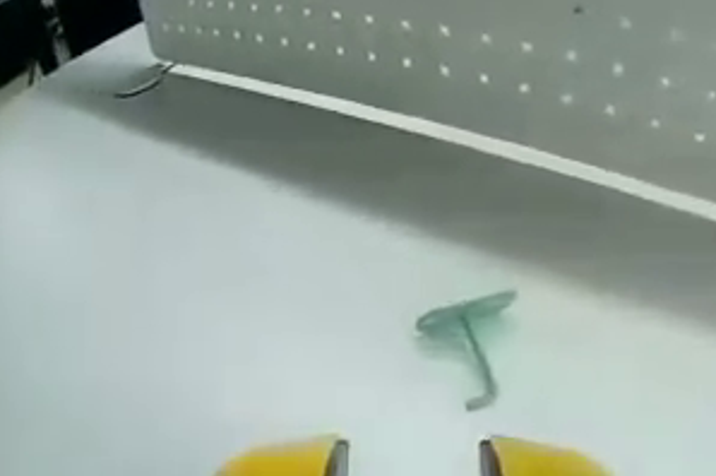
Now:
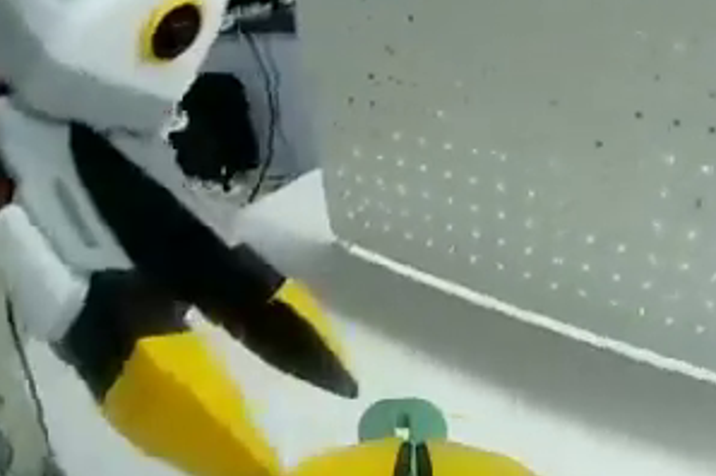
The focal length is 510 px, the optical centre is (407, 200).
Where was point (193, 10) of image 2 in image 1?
moved
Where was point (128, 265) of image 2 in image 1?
moved
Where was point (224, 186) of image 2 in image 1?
hidden
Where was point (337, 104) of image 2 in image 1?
out of view
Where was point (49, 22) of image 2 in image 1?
moved
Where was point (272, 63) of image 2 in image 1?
out of view
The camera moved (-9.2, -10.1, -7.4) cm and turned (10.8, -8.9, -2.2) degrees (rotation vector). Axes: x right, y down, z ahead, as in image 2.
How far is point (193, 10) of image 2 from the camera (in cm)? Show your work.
Match in image 1: it moved, so can't triangulate
Depth by eye: about 14.7 cm
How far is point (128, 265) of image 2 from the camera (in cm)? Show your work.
Match in image 1: it moved, so can't triangulate
Depth by eye: about 12.1 cm
